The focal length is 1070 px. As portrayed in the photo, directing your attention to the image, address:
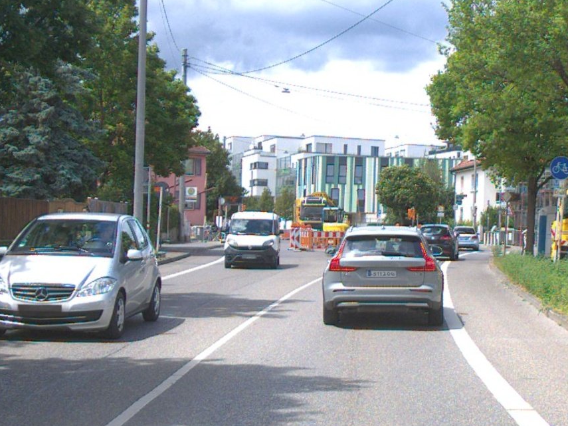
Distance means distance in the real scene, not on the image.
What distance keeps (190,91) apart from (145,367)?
149 feet

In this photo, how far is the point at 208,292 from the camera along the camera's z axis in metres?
24.2

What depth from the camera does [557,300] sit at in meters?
18.3

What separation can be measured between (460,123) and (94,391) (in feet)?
120

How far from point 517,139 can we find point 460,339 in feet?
93.3

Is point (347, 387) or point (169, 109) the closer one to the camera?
point (347, 387)

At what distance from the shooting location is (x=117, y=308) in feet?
46.7

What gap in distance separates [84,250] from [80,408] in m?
6.29

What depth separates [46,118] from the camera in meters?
43.1

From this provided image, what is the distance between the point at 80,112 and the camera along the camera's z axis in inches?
1778

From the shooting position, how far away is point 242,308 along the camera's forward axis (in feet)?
63.8

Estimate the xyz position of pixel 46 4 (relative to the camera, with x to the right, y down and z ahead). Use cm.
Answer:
(-418, -350, 1924)

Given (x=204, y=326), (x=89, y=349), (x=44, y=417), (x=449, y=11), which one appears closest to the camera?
(x=44, y=417)

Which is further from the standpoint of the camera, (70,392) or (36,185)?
(36,185)

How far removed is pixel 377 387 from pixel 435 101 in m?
36.0

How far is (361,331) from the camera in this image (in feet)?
51.1

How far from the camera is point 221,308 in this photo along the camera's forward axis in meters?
19.4

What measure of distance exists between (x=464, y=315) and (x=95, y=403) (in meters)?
10.2

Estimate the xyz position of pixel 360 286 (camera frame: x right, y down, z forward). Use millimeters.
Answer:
(1104, 1005, 15386)

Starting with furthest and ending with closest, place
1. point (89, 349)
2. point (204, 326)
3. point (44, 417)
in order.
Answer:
point (204, 326) → point (89, 349) → point (44, 417)

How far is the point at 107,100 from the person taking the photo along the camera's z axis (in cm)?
5281

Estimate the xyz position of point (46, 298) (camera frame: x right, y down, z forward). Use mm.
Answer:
(-3116, 1065, 14324)

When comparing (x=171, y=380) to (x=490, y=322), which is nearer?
(x=171, y=380)
